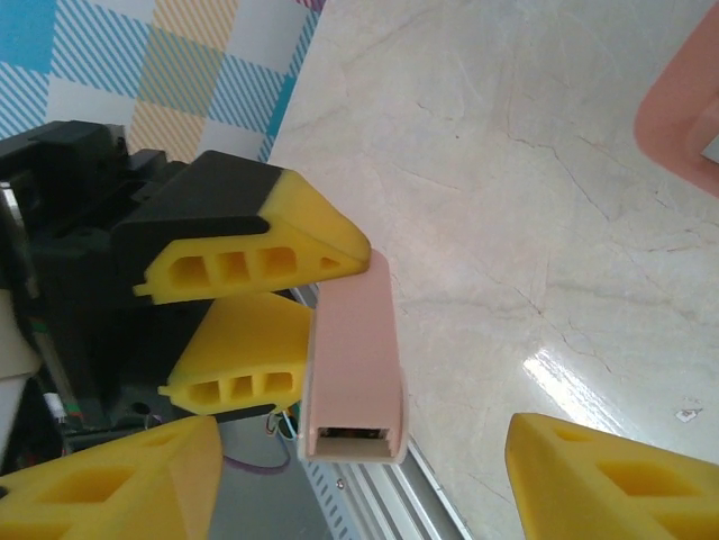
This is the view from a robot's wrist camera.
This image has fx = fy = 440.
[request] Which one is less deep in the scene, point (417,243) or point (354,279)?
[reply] point (354,279)
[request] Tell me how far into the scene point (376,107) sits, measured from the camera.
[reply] about 418 mm
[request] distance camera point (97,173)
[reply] about 129 mm
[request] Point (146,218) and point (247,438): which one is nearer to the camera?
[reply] point (146,218)
